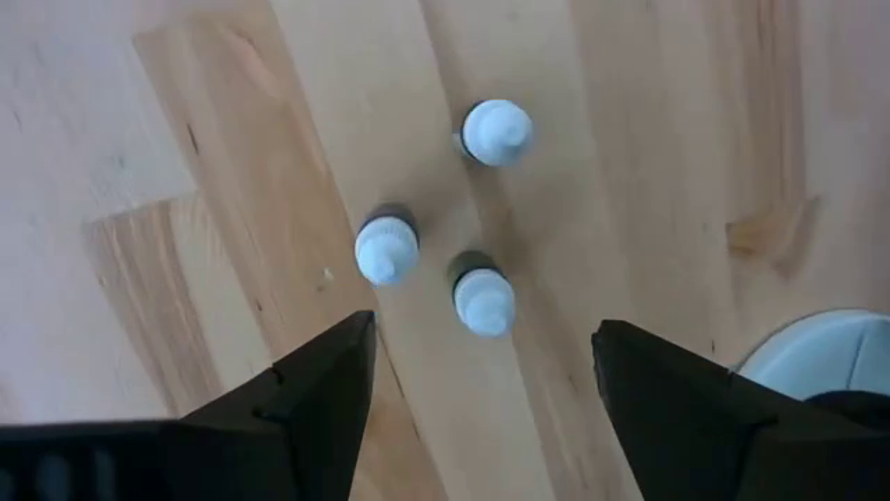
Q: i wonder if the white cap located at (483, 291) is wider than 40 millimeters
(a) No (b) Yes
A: (a)
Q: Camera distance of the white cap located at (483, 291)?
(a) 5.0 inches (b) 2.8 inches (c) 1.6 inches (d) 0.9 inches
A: (a)
